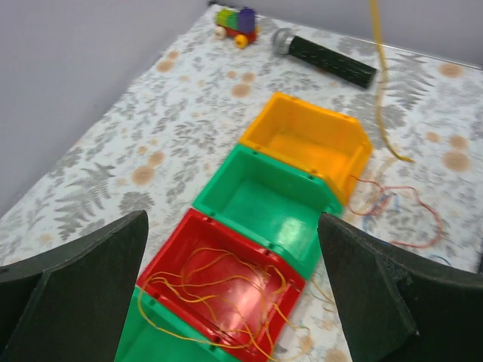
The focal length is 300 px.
Input: how far the red bin @ column 164, row 253 from gripper fingers
Output: It measures 25.5 centimeters.
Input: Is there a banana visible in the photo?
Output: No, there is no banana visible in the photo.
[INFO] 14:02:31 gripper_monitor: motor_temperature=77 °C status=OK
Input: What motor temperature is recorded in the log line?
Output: The recorded motor temperature is 77 °C.
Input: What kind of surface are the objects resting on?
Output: The objects are resting on a light-coloured surface with a floral pattern.
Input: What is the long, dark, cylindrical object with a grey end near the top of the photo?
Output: Possibly a flashlight or microphone
